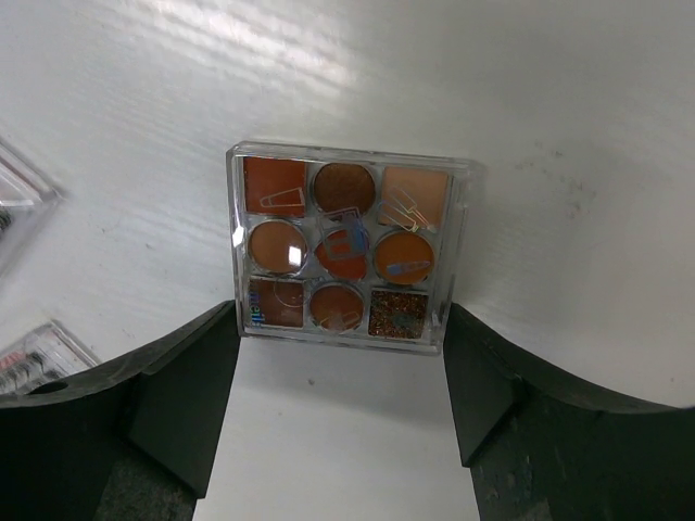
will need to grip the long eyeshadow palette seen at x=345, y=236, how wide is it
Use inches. 2.7 inches
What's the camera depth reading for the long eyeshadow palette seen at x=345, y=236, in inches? 5.0 inches
